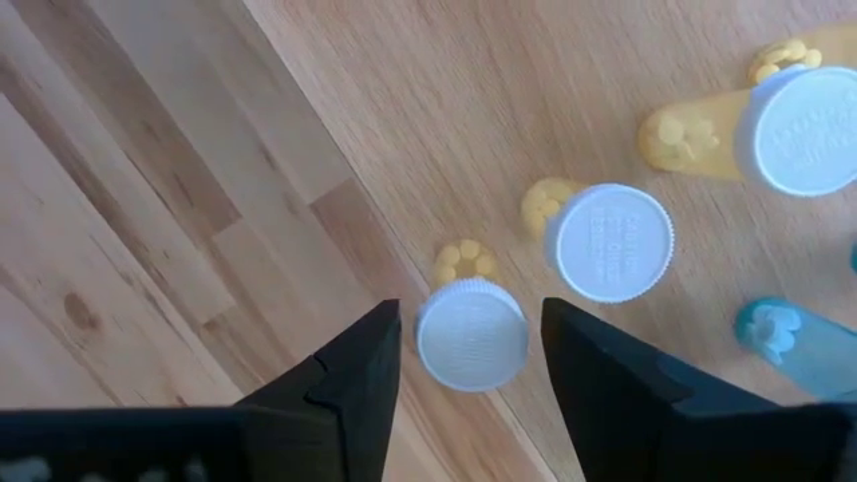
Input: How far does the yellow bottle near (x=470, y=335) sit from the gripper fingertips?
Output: 1.0 cm
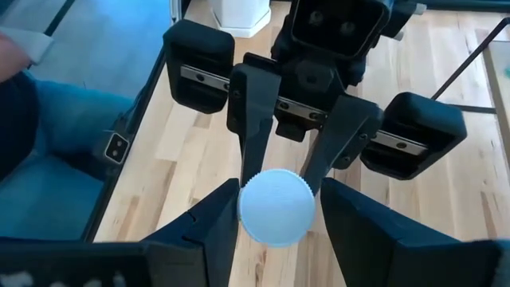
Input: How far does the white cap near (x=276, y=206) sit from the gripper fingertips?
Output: 1.7 cm
